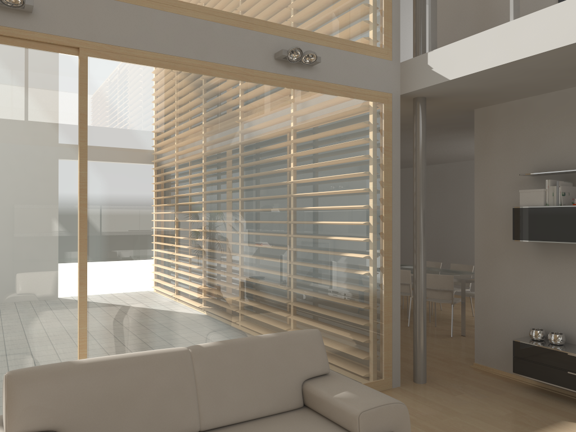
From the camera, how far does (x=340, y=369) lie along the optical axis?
4.26m

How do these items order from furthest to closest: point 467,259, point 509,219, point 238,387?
point 467,259 → point 509,219 → point 238,387

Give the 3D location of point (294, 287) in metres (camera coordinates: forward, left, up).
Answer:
(4.02, -0.05, -0.58)

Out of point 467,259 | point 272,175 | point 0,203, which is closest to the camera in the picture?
point 0,203

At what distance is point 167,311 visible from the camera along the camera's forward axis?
3484 millimetres

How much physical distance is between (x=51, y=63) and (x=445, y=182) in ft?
28.5

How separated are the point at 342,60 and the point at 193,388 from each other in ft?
9.65

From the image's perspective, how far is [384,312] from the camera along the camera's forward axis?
4.52 metres

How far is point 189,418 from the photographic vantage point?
8.49 feet

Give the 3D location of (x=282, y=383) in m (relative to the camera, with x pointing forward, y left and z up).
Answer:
(2.91, 0.03, -0.98)

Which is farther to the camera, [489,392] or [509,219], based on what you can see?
[509,219]

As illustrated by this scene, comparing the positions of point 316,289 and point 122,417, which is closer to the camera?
point 122,417

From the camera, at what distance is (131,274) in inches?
132

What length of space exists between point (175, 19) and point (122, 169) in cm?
113

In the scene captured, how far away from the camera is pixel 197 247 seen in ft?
11.8

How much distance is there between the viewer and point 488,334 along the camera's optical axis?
16.7 ft

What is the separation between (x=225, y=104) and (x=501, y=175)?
290 cm

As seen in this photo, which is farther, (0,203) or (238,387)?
(0,203)

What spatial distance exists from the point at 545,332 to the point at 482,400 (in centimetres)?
86

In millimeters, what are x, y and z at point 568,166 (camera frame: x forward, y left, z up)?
(4384, -2470, 438)

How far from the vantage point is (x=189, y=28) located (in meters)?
3.58

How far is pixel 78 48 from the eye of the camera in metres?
3.21

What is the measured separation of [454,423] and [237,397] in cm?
194
